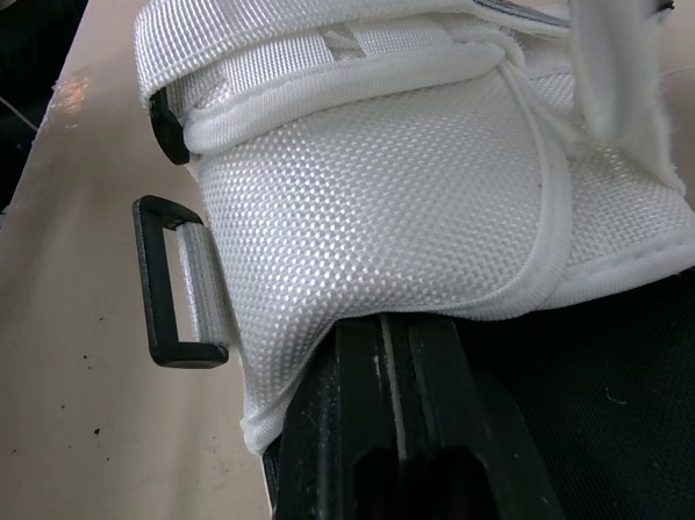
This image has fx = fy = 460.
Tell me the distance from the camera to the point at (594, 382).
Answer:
Around 9 centimetres
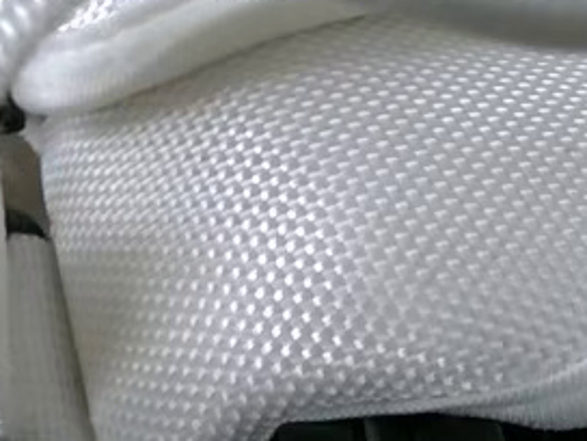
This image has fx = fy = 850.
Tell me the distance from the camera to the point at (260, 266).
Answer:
Around 8 centimetres
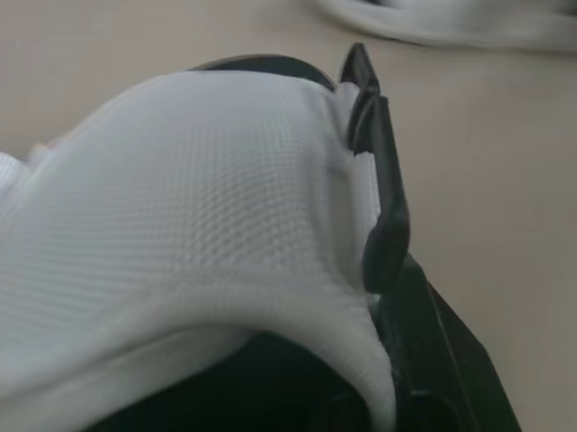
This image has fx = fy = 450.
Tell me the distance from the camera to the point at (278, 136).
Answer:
Around 7 centimetres
